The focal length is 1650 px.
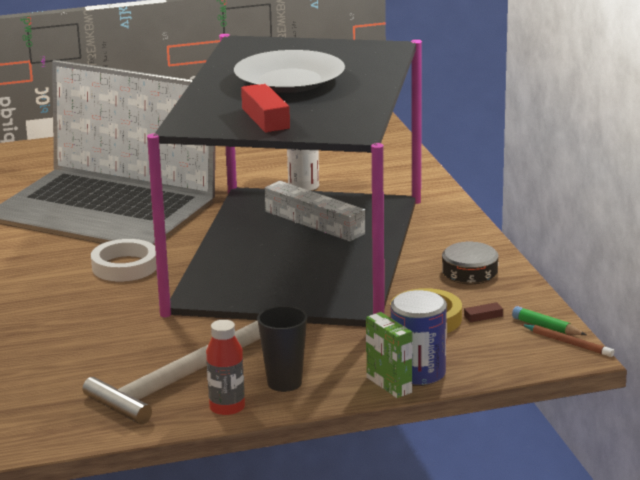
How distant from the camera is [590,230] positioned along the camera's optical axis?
9.786 feet

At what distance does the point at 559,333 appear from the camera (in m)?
2.31

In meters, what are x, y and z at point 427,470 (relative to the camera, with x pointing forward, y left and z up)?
(3.171, -0.206, -0.443)

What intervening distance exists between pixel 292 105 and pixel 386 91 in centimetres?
14.7

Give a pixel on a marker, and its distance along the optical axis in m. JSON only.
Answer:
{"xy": [545, 321], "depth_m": 2.337}

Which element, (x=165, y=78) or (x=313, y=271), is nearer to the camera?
(x=313, y=271)

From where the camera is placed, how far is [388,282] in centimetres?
246.5

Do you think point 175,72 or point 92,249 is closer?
point 92,249

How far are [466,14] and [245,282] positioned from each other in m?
3.48

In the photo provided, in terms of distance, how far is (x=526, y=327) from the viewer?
92.12 inches

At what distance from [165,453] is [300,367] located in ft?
0.73

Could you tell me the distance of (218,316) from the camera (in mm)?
2398

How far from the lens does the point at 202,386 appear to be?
7.288 ft

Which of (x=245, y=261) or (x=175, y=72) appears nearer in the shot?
(x=245, y=261)

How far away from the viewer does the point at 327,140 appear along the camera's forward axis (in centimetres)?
226.2

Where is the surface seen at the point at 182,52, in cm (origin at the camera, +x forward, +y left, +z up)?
(307.2, 25.6, 34.9)

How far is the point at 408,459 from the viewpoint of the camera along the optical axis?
3.21 meters

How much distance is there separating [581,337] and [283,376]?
438mm
